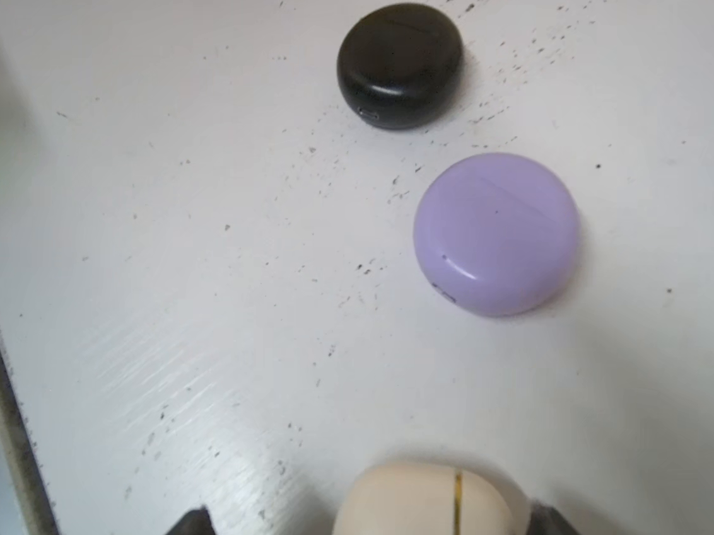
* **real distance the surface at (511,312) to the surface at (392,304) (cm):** 3.7
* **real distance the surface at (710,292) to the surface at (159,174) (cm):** 20.2
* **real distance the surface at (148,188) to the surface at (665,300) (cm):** 19.2
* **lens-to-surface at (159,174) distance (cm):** 18.3
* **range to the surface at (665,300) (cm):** 12.5
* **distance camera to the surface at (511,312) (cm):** 12.3
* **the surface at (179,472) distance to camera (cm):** 12.8
